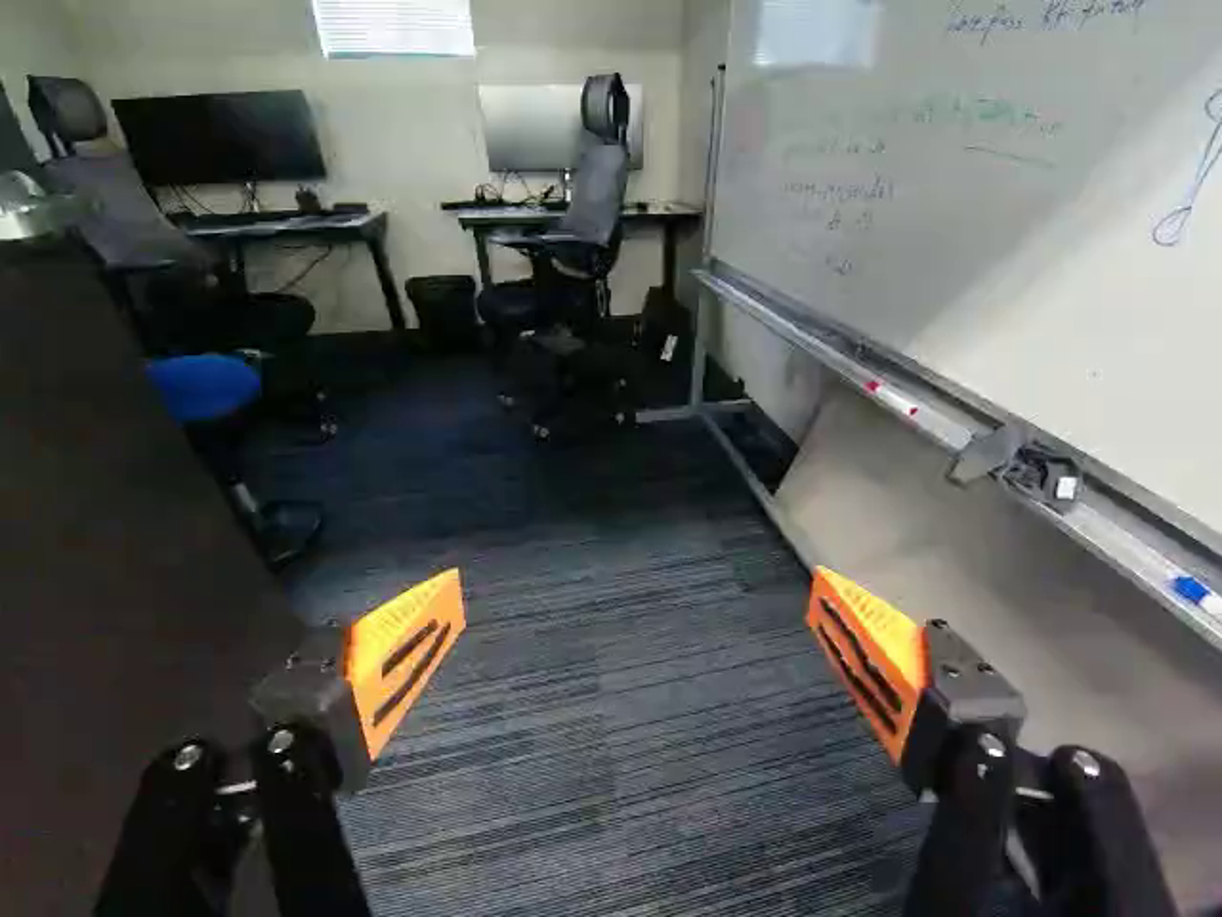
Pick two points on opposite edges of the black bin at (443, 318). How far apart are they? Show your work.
Physical size ≈ 42.8 cm
Endpoints: (439, 275), (446, 351)
Size in the image = √((446 − 439)² + (351 − 275)²) = 76 px
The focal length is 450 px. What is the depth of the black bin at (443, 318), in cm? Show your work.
Distance = focal length × physical size / size in the image = 450 × 42.8 / 76 = 253.4 cm
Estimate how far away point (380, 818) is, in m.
0.859
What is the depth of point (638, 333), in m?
3.025
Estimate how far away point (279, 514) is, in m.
1.428
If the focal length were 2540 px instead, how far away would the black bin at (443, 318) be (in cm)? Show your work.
Distance = focal length × physical size / size in the image = 2540 × 42.8 / 76 = 1430.4 cm
